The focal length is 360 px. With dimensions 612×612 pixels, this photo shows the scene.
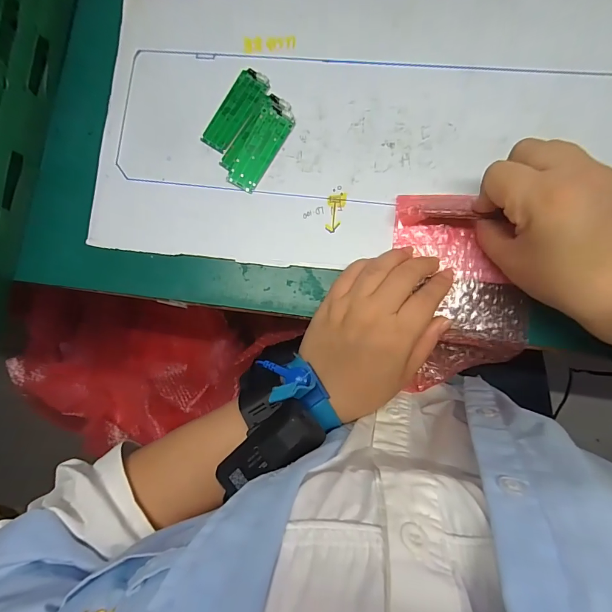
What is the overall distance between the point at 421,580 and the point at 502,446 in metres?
0.100

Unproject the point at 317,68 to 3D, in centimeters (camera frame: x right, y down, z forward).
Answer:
(0.9, -19.9, 30.4)

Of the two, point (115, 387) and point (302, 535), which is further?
point (115, 387)

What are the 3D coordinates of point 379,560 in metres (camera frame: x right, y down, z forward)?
(0.027, 0.095, 0.135)

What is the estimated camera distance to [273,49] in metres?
0.308

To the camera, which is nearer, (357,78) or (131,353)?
(357,78)

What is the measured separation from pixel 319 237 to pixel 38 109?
10.67 inches

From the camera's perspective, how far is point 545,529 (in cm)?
14.2

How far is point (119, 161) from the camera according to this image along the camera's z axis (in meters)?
0.321

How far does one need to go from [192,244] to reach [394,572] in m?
0.263

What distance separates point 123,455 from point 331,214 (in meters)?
0.247

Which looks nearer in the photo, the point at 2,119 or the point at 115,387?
the point at 2,119

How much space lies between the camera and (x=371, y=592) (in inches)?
5.06

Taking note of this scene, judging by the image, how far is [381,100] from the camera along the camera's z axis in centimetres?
29.8

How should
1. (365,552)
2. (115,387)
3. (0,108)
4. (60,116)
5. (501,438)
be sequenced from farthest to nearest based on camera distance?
(115,387)
(60,116)
(0,108)
(501,438)
(365,552)

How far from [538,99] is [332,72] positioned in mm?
163

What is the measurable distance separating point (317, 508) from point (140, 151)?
31.5 centimetres

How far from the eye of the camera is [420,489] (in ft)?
0.526

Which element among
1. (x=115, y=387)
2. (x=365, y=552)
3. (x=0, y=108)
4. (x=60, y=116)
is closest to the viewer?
(x=365, y=552)

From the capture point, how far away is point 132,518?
240 millimetres

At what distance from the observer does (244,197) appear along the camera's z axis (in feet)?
1.000

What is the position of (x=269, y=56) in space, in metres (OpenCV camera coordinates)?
(-0.031, -0.213, 0.309)

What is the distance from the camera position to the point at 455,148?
290 millimetres
